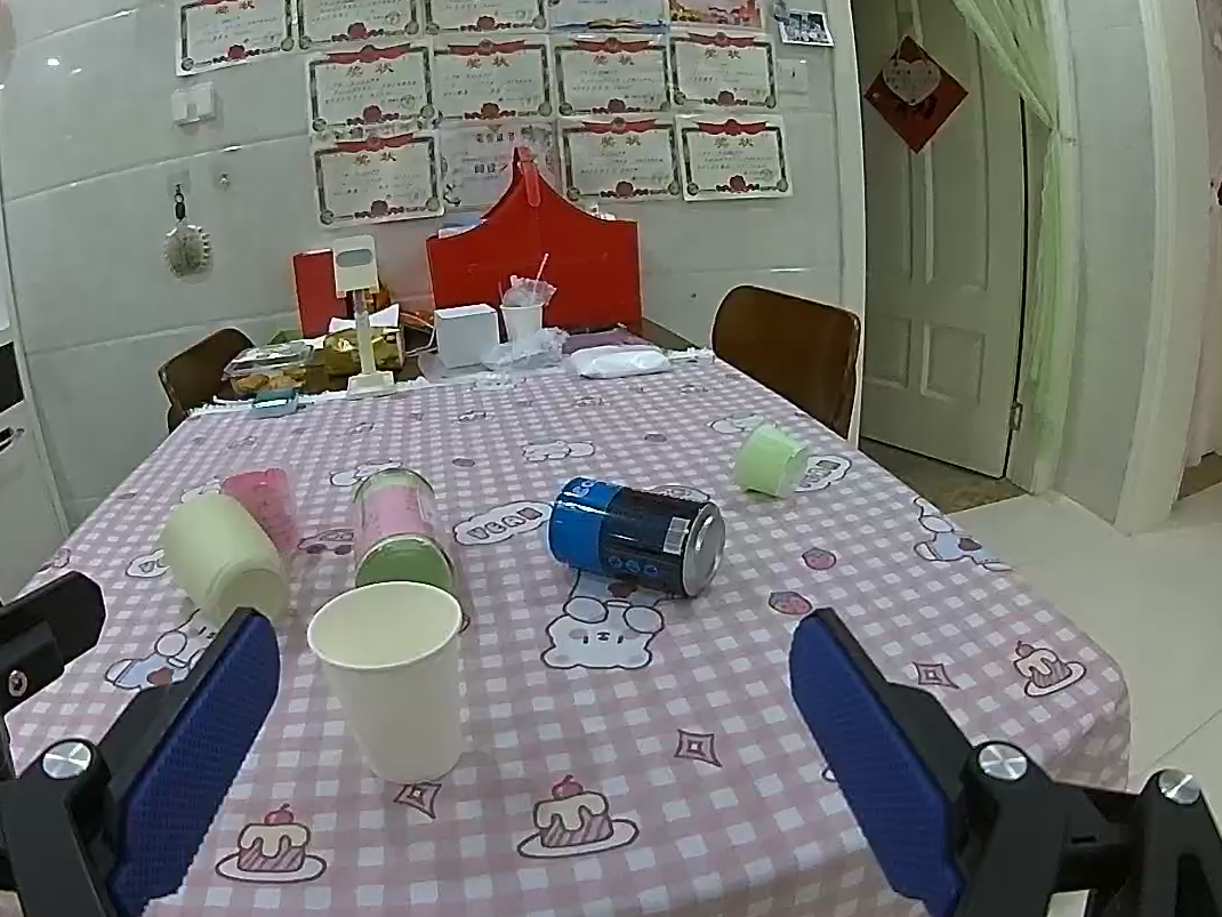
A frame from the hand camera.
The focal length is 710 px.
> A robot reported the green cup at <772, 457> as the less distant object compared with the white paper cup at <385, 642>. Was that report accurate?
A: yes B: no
B
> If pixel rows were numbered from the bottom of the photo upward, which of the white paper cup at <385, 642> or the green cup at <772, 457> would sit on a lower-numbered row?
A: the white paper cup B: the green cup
A
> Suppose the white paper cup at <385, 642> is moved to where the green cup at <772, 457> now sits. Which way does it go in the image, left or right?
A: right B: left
A
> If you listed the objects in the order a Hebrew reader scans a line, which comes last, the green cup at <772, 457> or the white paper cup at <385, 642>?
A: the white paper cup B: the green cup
A
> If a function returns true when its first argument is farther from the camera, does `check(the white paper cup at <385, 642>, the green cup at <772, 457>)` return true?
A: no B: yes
A
